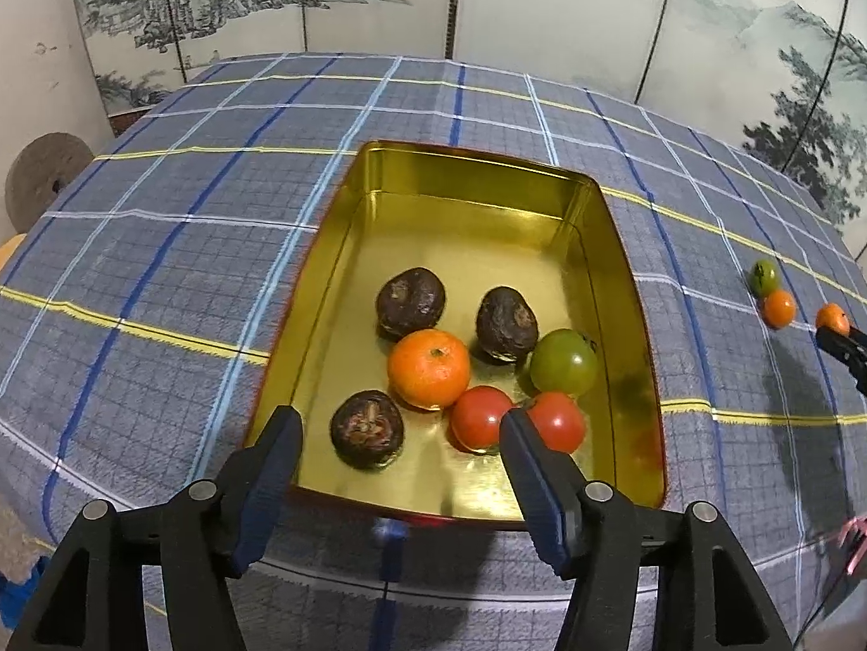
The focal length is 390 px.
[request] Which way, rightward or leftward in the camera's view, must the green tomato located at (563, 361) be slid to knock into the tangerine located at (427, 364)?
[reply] leftward
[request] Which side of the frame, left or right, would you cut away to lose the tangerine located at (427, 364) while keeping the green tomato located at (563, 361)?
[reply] left
